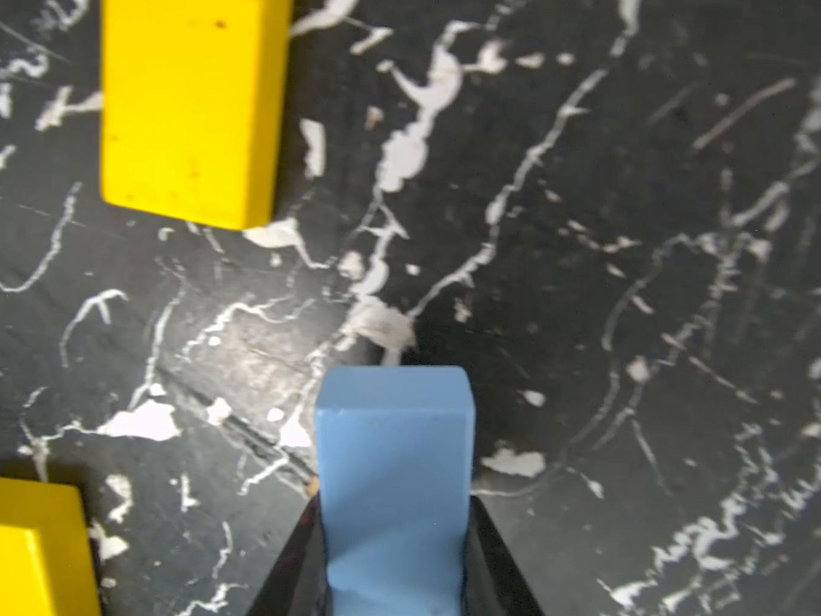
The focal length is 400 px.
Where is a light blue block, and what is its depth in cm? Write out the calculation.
Location: (394, 415)
Edges: (321, 504), (468, 504)
Size in pixels = 468 - 321 = 147 px
Physical size ≈ 2.8 cm
Depth = focal length * physical size / size in pixels = 400 * 2.8 / 147 = 7.6 cm
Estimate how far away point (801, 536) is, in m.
0.100
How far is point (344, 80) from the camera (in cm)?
8.4
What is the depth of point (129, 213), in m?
0.095
